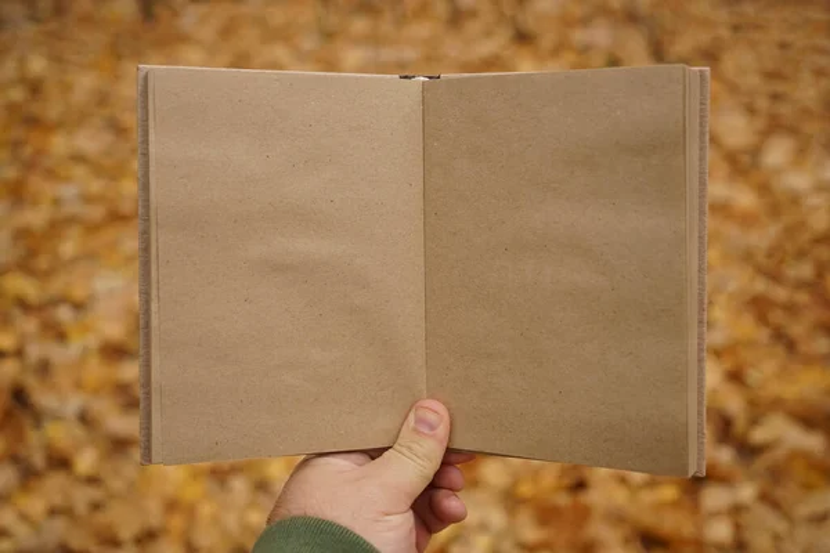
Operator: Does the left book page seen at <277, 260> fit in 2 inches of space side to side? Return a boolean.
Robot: false
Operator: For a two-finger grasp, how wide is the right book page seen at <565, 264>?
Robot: Around 5.3 inches, I'd say.
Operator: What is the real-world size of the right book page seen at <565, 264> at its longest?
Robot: Best guess, 7.6 inches.
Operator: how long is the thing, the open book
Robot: My estimate is 11.1 inches.
